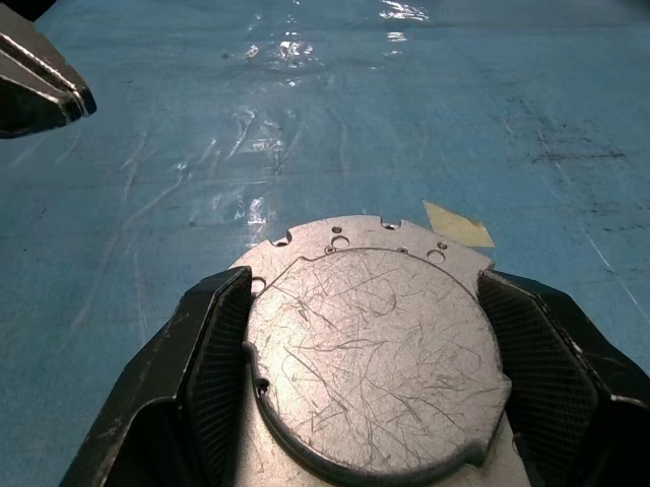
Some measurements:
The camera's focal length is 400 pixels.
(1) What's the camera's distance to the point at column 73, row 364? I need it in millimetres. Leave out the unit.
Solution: 129
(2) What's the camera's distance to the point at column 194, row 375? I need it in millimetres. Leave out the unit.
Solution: 65
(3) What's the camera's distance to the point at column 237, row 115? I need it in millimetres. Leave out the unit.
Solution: 237
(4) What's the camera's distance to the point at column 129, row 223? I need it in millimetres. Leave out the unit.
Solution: 173
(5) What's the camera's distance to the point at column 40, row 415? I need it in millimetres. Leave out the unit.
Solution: 118
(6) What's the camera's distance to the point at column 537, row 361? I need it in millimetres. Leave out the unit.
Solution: 74
